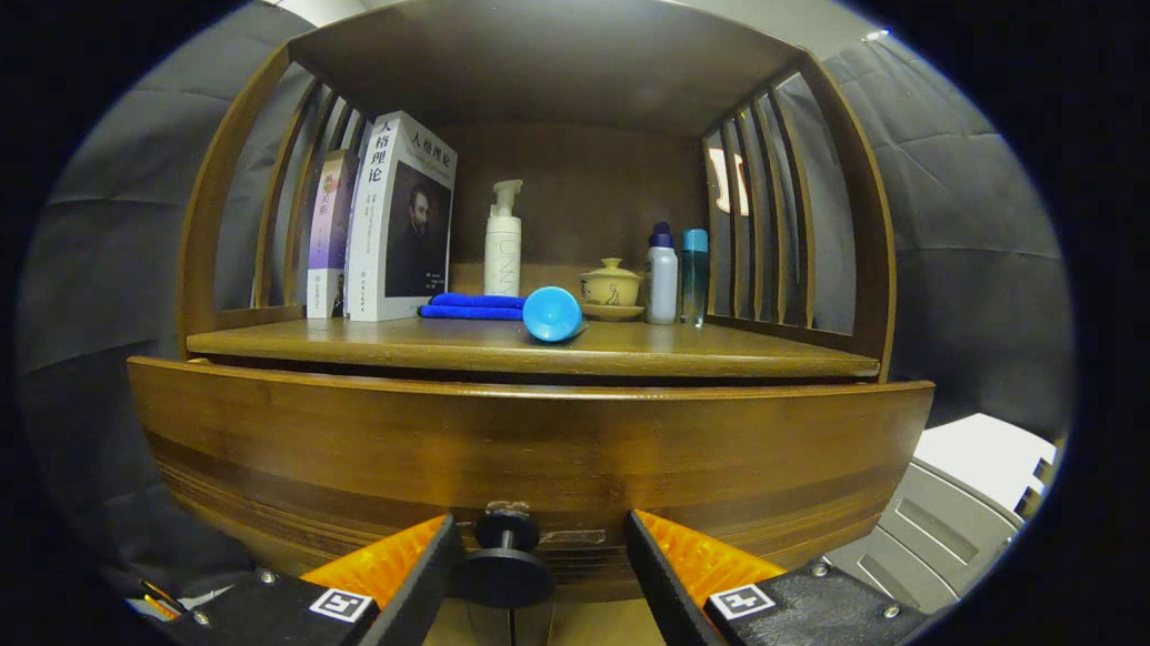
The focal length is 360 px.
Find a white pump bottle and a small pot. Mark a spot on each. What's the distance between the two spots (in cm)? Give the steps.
White pump bottle: at (501, 231), depth ≈ 41.7 cm
Small pot: at (610, 284), depth ≈ 40.5 cm
Gap in the image plane ≈ 15.1 cm
Depth gap = 41.7 - 40.5 = 1.2 cm
Distance = sqrt(gap in the image plane^2 + depth gap^2) = sqrt(15.1^2 + 1.2^2) = 15.1 cm
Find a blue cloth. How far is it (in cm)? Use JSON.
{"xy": [462, 301], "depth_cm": 38.8}
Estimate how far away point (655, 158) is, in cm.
48.8
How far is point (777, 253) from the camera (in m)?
0.317
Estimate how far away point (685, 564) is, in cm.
9.9
